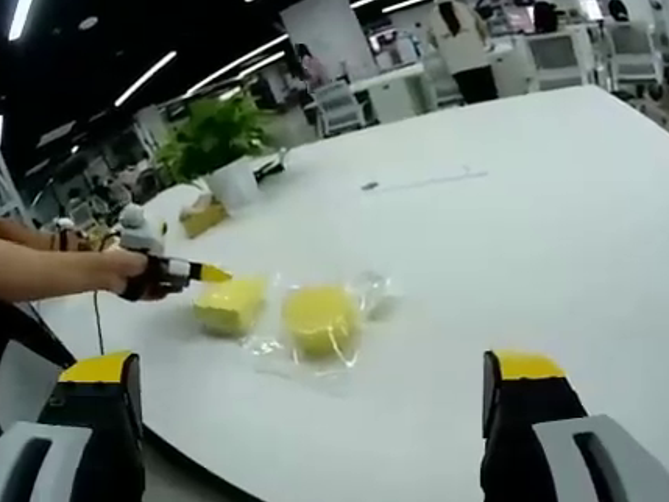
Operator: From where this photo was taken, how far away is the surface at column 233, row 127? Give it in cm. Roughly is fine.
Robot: Estimated at 83 cm.
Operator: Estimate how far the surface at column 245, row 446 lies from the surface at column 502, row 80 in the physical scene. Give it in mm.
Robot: My estimate is 3119 mm.
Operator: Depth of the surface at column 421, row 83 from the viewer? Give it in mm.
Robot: Depth: 2942 mm.
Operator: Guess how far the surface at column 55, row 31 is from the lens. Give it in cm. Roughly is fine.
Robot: Its depth is about 190 cm.
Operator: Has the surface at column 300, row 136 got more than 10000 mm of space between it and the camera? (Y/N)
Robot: N
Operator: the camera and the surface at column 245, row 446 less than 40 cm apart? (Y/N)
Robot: Y
